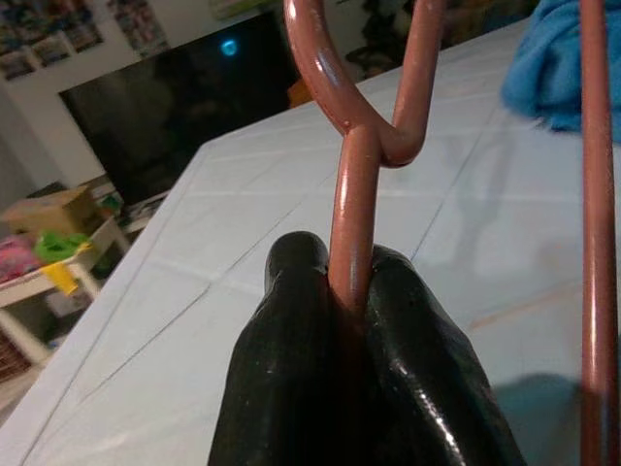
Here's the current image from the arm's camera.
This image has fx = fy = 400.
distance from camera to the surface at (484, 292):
15 cm
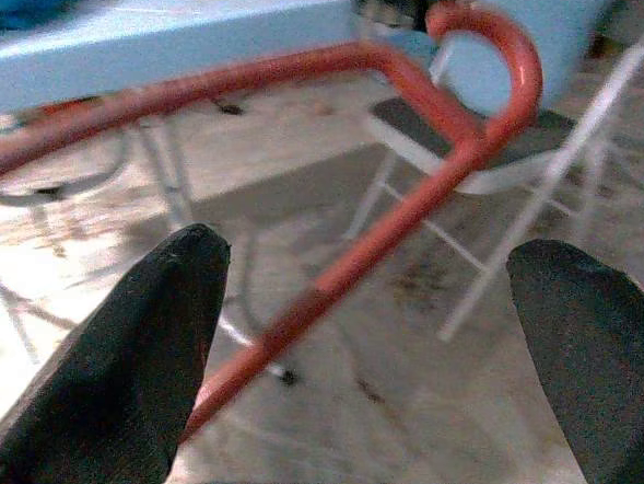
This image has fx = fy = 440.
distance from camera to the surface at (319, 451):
83 cm
